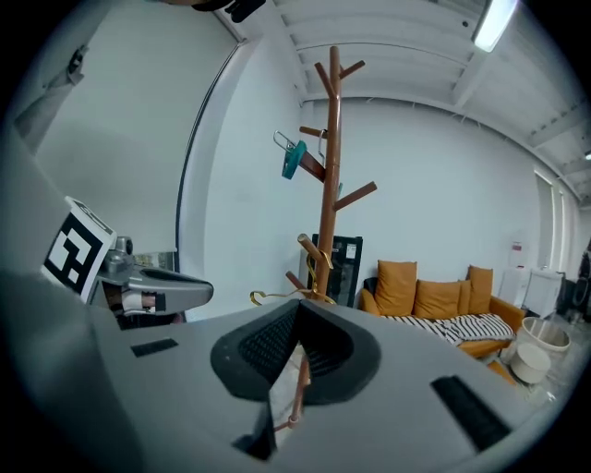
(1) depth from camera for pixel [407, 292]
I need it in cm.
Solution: 103.0
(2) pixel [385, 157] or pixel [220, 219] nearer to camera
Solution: pixel [220, 219]
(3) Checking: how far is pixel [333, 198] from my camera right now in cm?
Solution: 28.3
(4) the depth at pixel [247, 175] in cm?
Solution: 75.7
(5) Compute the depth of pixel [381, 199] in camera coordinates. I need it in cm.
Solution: 124.9
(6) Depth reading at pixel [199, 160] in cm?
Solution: 55.5
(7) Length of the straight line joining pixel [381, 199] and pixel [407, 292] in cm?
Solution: 92.6
